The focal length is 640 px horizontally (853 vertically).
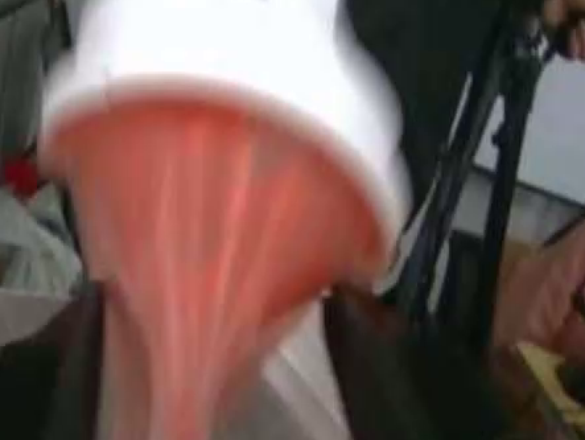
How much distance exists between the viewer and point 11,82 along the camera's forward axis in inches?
86.65

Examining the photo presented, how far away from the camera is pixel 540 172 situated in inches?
126.65

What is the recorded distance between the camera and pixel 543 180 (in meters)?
3.219

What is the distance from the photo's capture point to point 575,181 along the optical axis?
3194mm

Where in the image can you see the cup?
(205, 274)
